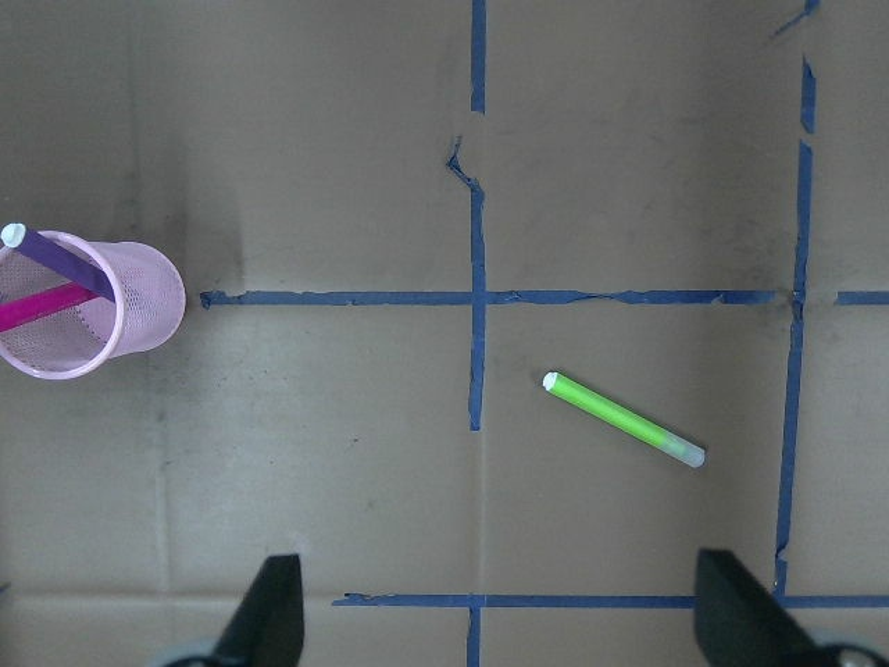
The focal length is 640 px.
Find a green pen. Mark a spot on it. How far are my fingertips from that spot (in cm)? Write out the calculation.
Where the fingertips would meet: at (495, 571), depth ≈ 16.0 cm
Green pen: at (560, 385), depth ≈ 47.6 cm
Forward = object depth − fingertip depth = 47.6 − 16.0 = 31.6 cm
Right of the fingertips ≈ 6.9 cm
Down from the fingertips ≈ -1.9 cm
Total distance = √(forward² + right² + down²) = √(31.6² + 6.9² + (-1.9)²) = 32.4 cm
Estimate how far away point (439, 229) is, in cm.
47.6
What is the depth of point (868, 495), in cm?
49.4
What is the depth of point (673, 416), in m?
0.489
